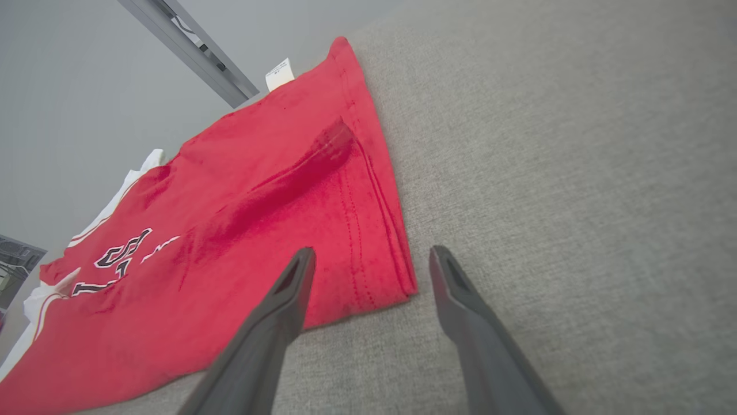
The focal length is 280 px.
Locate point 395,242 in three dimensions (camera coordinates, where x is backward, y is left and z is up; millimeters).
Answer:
(-117, -11, -14)

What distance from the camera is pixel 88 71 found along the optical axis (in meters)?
0.541

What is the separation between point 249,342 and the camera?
0.215 feet

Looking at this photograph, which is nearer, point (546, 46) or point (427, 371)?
point (427, 371)

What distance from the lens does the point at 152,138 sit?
682mm

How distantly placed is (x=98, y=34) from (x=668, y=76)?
2.542 feet

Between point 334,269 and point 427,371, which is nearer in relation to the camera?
point 427,371

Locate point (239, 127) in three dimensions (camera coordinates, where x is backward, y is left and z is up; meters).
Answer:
(-0.241, 0.109, 0.069)

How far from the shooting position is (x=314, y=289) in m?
0.120

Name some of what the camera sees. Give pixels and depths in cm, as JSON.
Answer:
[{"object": "garment", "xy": [276, 196], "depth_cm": 15.4}]

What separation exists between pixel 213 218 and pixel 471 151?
142 mm

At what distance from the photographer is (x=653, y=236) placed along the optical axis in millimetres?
85

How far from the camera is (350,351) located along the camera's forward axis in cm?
10.6

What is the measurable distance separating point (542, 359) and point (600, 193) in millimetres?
60

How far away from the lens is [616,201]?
94mm

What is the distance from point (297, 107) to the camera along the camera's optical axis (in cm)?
21.5

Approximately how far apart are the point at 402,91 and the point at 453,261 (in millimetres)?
127

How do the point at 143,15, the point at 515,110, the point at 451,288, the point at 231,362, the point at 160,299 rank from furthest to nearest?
1. the point at 143,15
2. the point at 160,299
3. the point at 515,110
4. the point at 451,288
5. the point at 231,362
